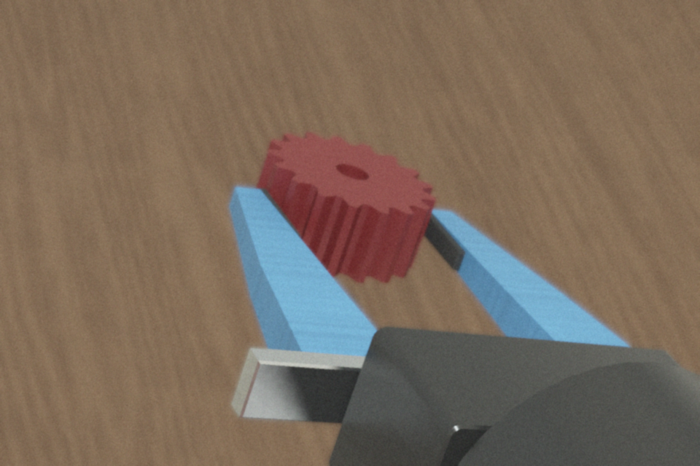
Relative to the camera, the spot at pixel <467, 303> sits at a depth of 7.3 ft.
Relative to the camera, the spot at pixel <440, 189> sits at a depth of 7.8 ft.
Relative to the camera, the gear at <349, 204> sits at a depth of 1.8 ft.
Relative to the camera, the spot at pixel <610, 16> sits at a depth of 9.0 ft.
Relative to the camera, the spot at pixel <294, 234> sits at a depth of 1.7 ft.
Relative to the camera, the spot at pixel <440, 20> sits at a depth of 8.7 ft.
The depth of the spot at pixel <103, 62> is 8.0 ft.
